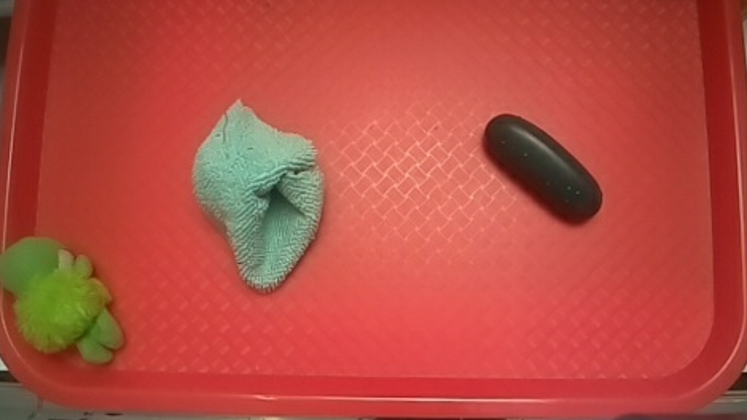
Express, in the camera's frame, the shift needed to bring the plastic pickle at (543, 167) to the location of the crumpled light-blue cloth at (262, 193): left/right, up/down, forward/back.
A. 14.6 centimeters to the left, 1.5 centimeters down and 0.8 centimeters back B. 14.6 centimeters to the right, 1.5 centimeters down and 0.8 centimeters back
A.
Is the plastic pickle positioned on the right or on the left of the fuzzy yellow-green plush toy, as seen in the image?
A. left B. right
B.
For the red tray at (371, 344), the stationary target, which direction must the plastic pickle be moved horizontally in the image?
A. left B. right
A.
